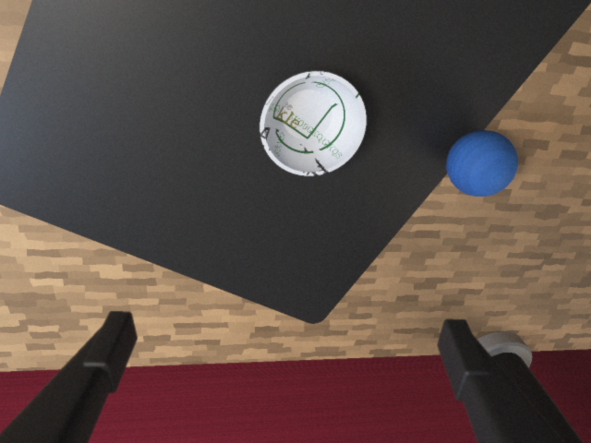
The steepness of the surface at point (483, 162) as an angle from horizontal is 38°.
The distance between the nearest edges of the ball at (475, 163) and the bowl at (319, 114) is 3 in.
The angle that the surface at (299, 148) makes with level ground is 50°.
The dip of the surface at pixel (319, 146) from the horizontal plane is 50°.
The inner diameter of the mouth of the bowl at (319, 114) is 3 in.
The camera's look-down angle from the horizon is 58°.
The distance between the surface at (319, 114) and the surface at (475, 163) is 5 in.
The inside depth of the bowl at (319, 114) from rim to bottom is 1 in.
